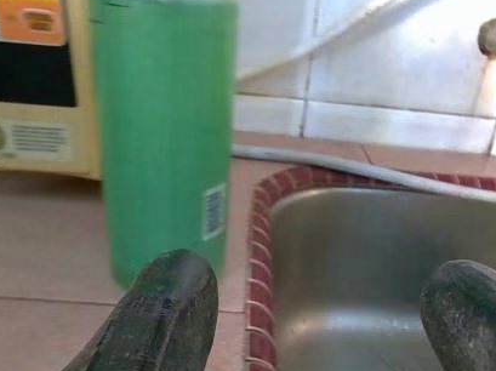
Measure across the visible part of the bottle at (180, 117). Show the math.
Physical size ≈ 5.5 cm
Edge pixels: (100, 117), (231, 117)
Size in pixels = 231 − 100 = 131 px
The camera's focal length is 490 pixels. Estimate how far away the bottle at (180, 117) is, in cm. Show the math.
Distance = focal length × physical size ÷ size in pixels = 490 × 5.5 ÷ 131 = 20.6 cm
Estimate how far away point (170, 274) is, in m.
0.089
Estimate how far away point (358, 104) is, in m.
0.460
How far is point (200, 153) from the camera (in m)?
0.209
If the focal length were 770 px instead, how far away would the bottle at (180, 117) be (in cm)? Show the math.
Distance = focal length × physical size ÷ size in pixels = 770 × 5.5 ÷ 131 = 32.3 cm
